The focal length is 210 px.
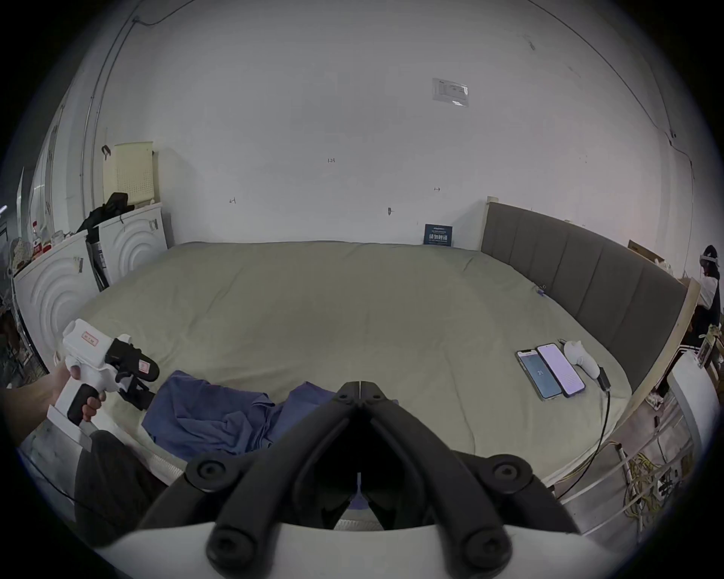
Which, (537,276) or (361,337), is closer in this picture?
(361,337)

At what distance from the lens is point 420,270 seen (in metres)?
0.815

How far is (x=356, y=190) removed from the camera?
111.1 cm

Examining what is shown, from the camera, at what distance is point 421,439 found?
0.059 meters

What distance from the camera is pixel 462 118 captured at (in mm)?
890

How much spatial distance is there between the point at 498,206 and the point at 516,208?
15.8 centimetres

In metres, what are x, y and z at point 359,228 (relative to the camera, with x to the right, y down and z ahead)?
(-0.013, -0.356, 1.208)

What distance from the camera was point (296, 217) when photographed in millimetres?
1174

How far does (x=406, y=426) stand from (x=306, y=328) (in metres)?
0.432

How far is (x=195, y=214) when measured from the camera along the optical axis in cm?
113.0

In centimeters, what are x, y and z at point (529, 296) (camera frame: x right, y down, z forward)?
(58.1, 2.1, 59.5)

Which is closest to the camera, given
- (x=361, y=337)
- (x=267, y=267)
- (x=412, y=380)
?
(x=412, y=380)

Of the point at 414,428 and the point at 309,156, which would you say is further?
the point at 309,156

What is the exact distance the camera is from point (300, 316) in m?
0.513

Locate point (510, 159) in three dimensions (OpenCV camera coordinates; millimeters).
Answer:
(934, -822, 968)

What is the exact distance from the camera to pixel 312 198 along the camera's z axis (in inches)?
44.45

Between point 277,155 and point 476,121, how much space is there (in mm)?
1183

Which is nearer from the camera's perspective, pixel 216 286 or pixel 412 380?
pixel 412 380

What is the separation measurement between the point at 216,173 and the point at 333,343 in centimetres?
134.4

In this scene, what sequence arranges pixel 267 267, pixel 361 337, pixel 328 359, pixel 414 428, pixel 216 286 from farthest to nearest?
1. pixel 267 267
2. pixel 216 286
3. pixel 361 337
4. pixel 328 359
5. pixel 414 428

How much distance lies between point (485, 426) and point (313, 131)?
1.373m

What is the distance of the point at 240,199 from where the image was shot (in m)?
1.109

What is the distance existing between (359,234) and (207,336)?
985mm
